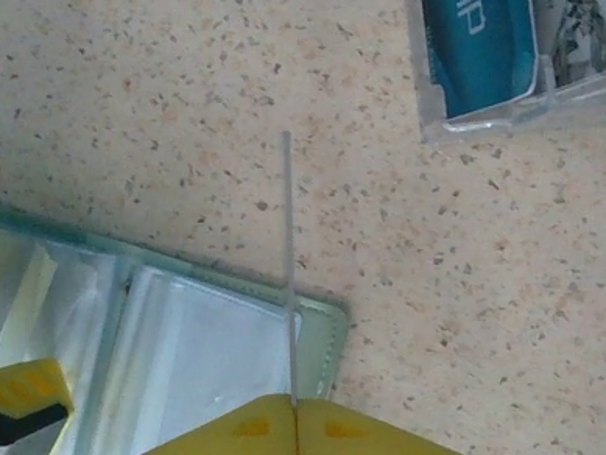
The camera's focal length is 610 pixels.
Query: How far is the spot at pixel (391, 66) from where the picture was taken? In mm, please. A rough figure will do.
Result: about 204 mm
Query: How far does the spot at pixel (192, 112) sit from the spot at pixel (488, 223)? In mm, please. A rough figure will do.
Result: about 110 mm
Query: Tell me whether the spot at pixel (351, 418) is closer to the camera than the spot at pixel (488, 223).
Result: yes
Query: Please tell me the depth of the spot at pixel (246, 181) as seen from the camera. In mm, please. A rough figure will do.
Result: about 215 mm
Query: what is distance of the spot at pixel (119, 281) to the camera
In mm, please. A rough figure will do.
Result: about 223 mm
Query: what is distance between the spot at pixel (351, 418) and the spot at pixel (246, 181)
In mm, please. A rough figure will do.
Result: about 141 mm
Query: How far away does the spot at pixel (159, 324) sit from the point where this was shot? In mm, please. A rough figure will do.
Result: about 218 mm
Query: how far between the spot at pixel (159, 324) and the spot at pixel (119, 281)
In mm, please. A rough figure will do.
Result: about 23 mm
